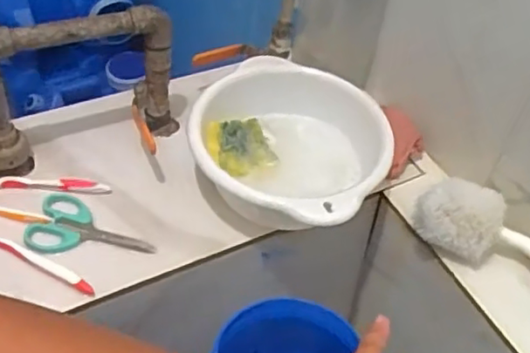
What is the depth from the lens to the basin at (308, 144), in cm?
63.9
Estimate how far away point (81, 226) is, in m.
0.591
